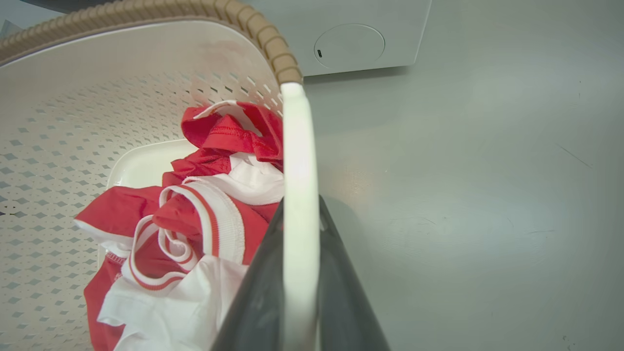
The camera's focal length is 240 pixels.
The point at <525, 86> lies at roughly 23 cm from the camera.
